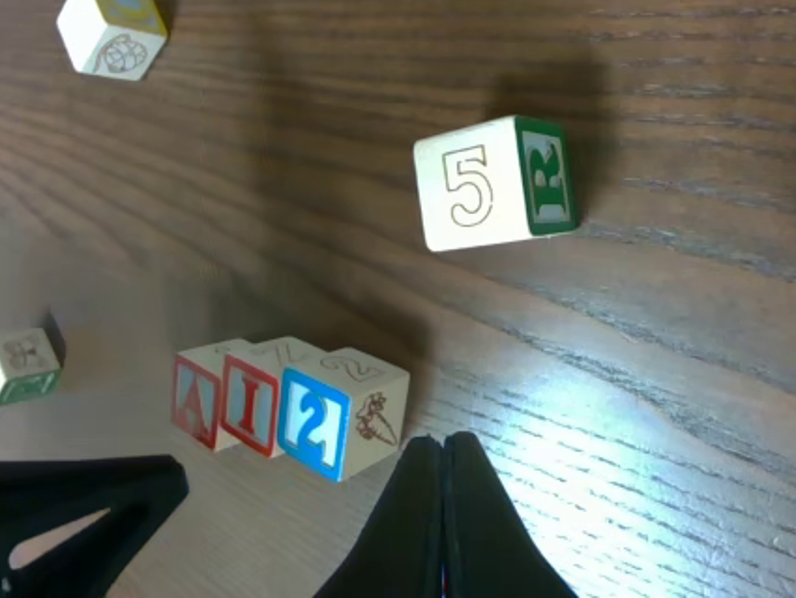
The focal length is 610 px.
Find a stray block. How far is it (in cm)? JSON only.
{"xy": [17, 362], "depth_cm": 33.9}
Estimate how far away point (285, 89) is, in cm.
22.5
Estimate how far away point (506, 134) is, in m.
0.141
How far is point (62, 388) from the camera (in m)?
0.355
